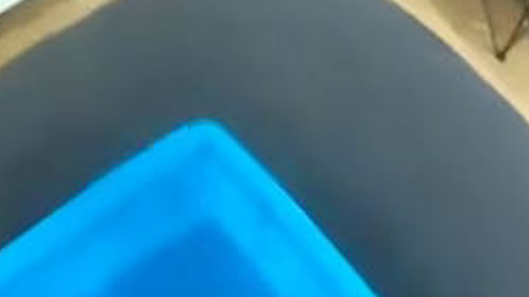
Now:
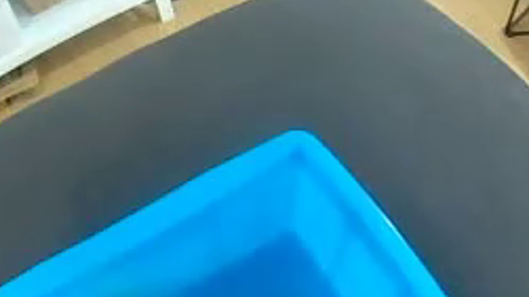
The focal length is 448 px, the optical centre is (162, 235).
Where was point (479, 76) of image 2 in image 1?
[398, 42]
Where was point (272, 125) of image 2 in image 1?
[186, 111]
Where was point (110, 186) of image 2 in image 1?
[27, 184]
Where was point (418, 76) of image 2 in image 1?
[334, 46]
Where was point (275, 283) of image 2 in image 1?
[196, 270]
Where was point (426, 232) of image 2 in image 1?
[348, 206]
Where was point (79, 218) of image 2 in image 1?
out of view
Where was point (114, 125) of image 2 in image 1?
[27, 120]
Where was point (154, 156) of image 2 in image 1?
[68, 150]
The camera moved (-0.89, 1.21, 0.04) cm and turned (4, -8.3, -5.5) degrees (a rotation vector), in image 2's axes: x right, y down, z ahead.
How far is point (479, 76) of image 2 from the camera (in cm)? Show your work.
Match in image 1: (398, 42)
Lens distortion: too large to triangulate
Estimated depth ≈ 24.4 cm
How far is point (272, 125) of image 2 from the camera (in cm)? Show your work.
Match in image 1: (186, 111)
Lens distortion: too large to triangulate
Estimated depth ≈ 26.5 cm
